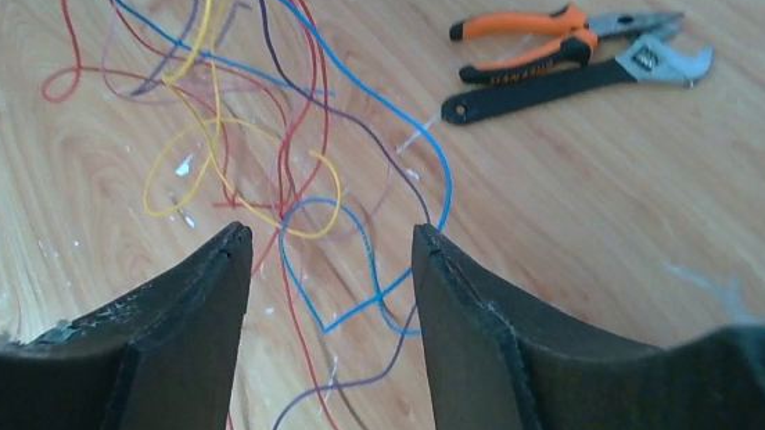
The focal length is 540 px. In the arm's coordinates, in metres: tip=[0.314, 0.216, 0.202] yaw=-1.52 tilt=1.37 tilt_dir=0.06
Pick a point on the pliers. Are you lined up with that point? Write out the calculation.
Pliers: pixel (577, 29)
Spot straight below the gripper: (350, 353)
Offset right in the image ≈ 0.166 m
Offset up in the image ≈ 0.211 m
Image right, in the arm's axes = (cos(yaw), sin(yaw)) = (cos(-1.52), sin(-1.52)) = (0.051, -0.999)
Image up, in the arm's axes = (-sin(yaw), cos(yaw)) = (0.999, 0.051)
Move = offset right × image right + offset up × image up = 0.166 × (0.051, -0.999) + 0.211 × (0.999, 0.051) = (0.219, -0.155) m
Goal = tip + move = (0.314, 0.216) + (0.219, -0.155) = (0.533, 0.061) m
Length of the move = √(0.219² + (-0.155)²) = 0.268 m
Lined up (within 0.02 m)? 0.268 ≥ 0.02, so no
